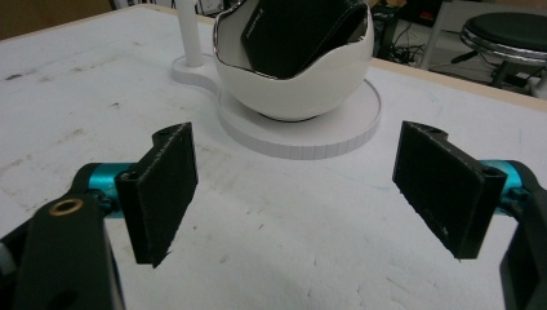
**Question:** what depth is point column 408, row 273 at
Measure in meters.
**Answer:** Roughly 0.166 m

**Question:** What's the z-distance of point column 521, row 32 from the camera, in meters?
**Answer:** Roughly 0.801 m

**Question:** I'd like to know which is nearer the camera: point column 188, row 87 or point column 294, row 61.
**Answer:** Point column 294, row 61

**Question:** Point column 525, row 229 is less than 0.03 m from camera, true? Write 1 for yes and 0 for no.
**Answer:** 0

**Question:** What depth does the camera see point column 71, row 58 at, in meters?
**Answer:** Roughly 0.391 m

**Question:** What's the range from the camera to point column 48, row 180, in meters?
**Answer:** Roughly 0.221 m

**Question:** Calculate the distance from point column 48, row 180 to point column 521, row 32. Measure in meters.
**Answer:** Roughly 1.127 m

